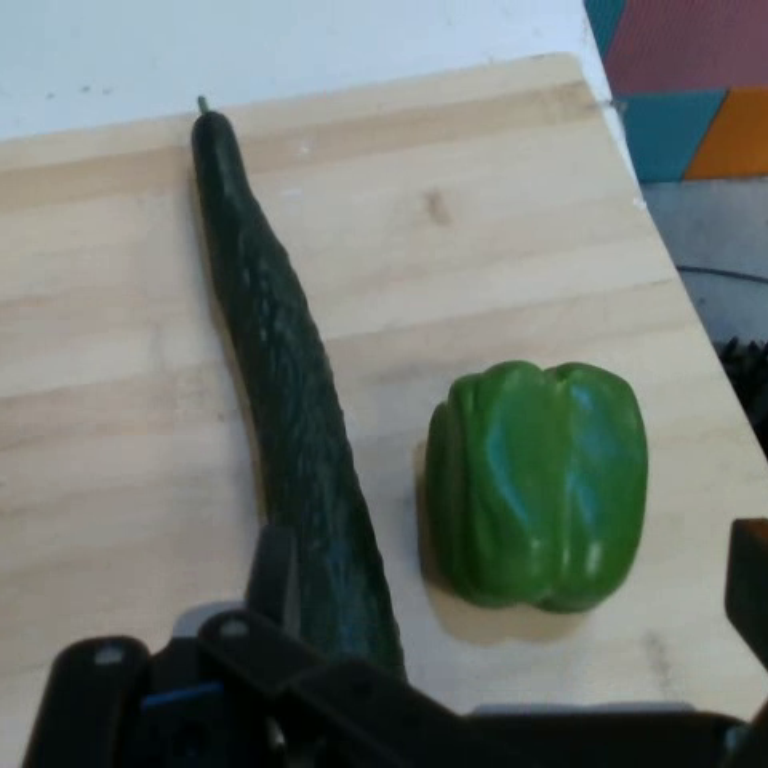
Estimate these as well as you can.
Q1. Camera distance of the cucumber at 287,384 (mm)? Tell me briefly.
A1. The cucumber at 287,384 is at a depth of 364 mm.

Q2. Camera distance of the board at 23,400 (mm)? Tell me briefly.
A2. The board at 23,400 is at a depth of 396 mm.

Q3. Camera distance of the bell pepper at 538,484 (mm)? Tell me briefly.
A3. The bell pepper at 538,484 is at a depth of 322 mm.

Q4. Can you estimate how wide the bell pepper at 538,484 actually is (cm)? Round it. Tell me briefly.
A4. The bell pepper at 538,484 has a width of 8 cm.

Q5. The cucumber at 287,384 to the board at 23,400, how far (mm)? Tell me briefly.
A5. The cucumber at 287,384 and the board at 23,400 sit about 114 mm from each other.

